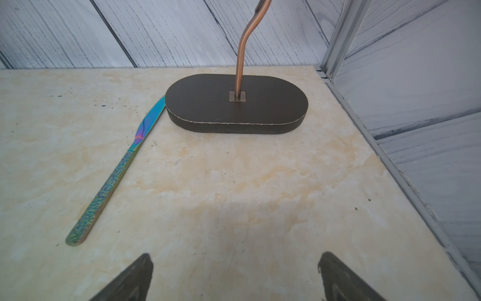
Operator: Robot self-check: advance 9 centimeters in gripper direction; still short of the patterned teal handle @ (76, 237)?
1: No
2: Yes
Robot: 1
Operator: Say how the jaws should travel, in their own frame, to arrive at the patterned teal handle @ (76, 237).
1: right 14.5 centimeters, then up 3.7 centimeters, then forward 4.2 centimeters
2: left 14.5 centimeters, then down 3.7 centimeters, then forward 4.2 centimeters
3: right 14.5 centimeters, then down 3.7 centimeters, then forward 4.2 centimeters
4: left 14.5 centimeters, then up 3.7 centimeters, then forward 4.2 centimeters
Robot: 2
